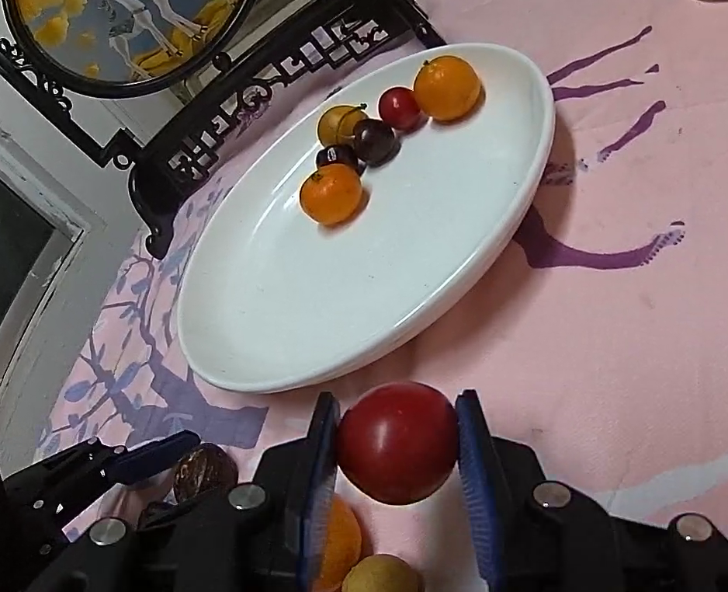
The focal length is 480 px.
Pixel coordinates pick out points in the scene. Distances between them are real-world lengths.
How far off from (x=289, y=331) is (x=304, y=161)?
0.519ft

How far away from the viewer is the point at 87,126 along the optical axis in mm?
1226

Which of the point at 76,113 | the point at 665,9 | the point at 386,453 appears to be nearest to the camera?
the point at 386,453

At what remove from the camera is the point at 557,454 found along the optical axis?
140mm

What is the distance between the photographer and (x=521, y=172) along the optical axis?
0.680 ft

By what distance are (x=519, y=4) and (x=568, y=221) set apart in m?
0.269

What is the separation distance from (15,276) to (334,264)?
1367mm

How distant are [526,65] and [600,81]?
47 mm

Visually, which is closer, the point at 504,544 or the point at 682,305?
the point at 504,544

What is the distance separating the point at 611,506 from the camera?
0.118 metres

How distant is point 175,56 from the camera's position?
1.406ft

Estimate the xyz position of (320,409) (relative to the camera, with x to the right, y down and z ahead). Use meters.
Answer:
(-0.011, 0.028, 0.117)

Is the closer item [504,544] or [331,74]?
[504,544]

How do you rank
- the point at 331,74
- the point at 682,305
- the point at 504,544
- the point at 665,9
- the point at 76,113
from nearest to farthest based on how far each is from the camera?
the point at 504,544, the point at 682,305, the point at 665,9, the point at 331,74, the point at 76,113

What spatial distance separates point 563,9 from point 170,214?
19.01 inches

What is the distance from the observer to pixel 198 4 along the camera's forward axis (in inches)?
15.55

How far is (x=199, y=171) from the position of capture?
539 mm

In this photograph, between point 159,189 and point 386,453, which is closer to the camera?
point 386,453

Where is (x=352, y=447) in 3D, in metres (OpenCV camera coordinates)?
(-0.003, 0.036, 0.111)

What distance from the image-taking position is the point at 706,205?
0.147 m

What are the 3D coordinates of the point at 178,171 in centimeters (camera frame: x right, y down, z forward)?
(-22.7, -14.9, 53.5)

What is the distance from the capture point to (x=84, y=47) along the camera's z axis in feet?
1.313

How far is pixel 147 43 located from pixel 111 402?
14.17 inches
